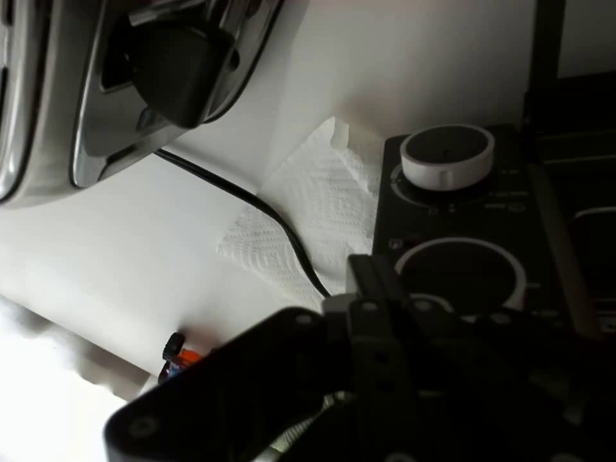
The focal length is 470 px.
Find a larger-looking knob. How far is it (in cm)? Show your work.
Position in the image: (446, 151)
Endpoints: (401, 160), (493, 155)
Span in the image = sqrt((493 - 401)^2 + (160 - 155)^2) = 92 px
Real span: about 4.0 cm
Distance = focal length * real span / span in the image = 470 * 4.0 / 92 = 20.4 cm
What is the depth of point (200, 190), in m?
0.356
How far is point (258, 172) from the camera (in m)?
0.336
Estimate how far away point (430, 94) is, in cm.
27.6
